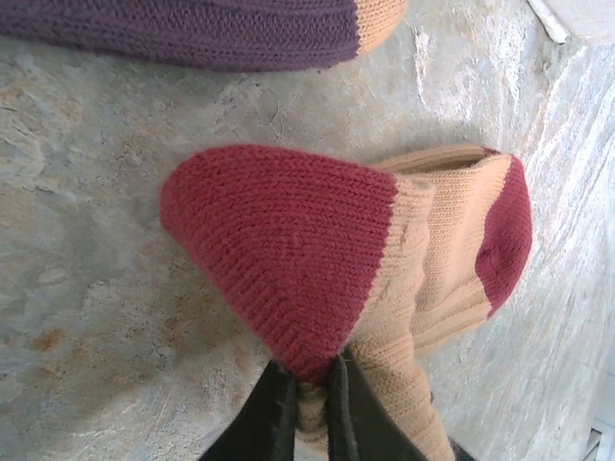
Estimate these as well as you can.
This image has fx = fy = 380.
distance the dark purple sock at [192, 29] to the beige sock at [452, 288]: 5.2 inches
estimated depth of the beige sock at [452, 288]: 6.1 inches
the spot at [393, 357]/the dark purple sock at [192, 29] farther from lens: the spot at [393, 357]
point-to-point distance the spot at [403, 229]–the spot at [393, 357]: 1.5 inches
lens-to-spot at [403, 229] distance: 3.0 inches
